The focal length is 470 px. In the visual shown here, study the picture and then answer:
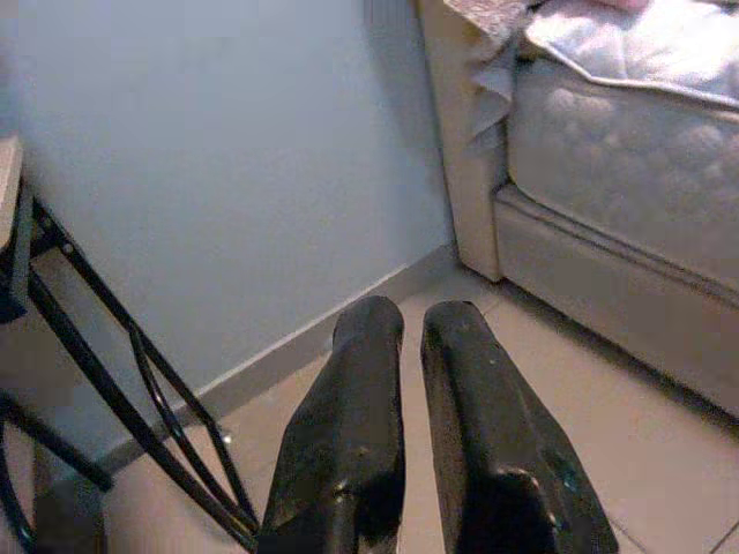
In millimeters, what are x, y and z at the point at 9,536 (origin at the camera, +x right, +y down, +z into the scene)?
(-448, 317, 574)

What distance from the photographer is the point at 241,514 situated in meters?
0.695

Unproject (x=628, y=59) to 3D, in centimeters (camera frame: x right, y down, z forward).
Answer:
(32.9, -28.3, 60.9)

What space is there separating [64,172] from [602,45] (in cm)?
76.6

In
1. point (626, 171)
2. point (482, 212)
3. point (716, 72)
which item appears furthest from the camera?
point (482, 212)

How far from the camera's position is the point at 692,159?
0.580m

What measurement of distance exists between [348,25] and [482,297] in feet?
1.951

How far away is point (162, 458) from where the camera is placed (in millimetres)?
552

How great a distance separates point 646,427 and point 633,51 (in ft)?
1.875

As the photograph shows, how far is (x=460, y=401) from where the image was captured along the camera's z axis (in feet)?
0.217

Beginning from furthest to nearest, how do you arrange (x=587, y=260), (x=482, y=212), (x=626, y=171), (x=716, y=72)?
(x=482, y=212) > (x=587, y=260) > (x=626, y=171) > (x=716, y=72)

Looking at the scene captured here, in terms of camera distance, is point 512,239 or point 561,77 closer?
point 561,77

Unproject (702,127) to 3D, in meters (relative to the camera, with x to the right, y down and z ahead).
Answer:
(0.387, -0.177, 0.555)

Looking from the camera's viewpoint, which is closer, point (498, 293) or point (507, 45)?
point (507, 45)

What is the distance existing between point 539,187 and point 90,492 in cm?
100.0

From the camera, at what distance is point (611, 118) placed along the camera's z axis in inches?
25.50

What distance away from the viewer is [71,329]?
508mm

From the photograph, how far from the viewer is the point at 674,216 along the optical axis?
63.1cm

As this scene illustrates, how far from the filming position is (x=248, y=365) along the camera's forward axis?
0.988 metres

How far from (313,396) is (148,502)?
0.958 metres

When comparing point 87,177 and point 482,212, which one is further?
point 482,212

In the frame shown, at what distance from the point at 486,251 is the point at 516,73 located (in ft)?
1.258

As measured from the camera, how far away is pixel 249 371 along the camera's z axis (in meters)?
0.993
